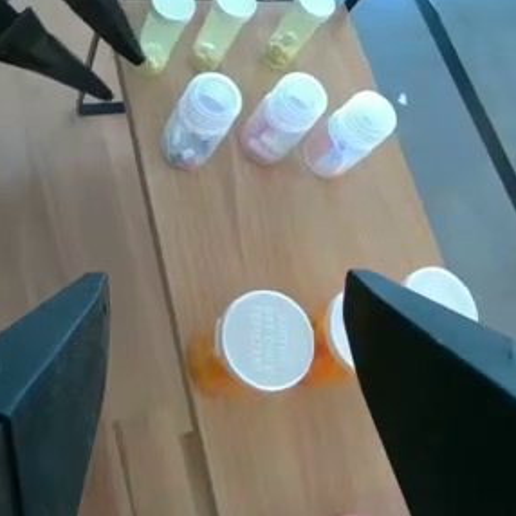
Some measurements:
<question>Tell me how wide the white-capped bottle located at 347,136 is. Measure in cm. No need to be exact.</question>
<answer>Approximately 3 cm.</answer>
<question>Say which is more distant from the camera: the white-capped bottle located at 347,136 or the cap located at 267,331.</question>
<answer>The white-capped bottle.</answer>
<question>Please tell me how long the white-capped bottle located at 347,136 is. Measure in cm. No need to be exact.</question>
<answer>Approximately 6 cm.</answer>
